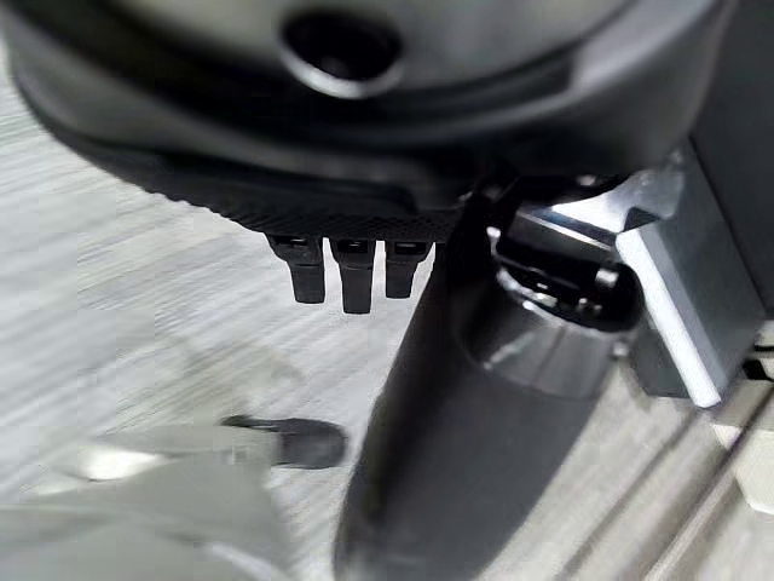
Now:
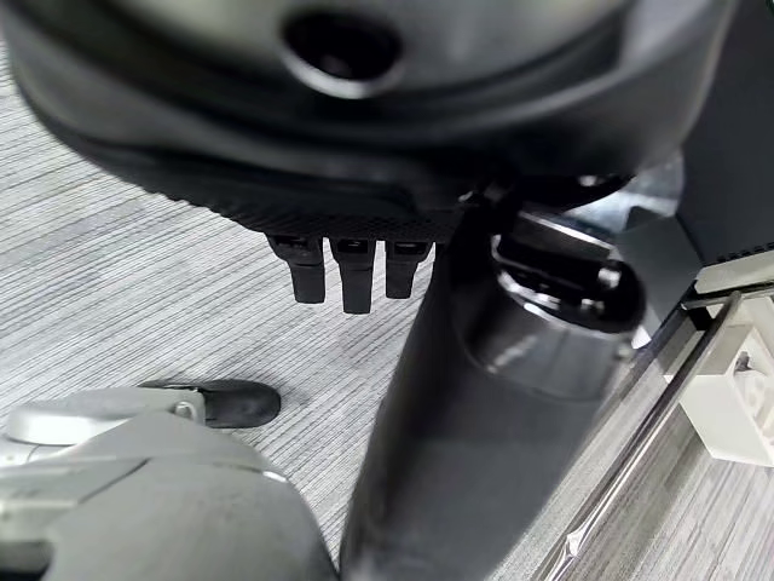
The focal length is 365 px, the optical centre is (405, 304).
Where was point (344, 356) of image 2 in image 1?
hidden
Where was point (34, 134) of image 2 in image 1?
hidden
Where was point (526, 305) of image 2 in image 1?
moved
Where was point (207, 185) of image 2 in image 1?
on the gripper
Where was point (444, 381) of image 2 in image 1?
on the gripper
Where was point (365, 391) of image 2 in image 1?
hidden
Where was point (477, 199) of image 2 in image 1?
on the gripper
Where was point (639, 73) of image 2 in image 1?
on the gripper
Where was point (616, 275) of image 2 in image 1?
on the gripper
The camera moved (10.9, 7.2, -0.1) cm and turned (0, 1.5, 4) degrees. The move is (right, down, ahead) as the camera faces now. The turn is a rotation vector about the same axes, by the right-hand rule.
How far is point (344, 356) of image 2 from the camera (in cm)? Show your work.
In image 1: hidden, so can't triangulate
Estimated depth ≈ 67.7 cm
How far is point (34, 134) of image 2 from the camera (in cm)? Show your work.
In image 1: hidden, so can't triangulate
Estimated depth ≈ 54.5 cm
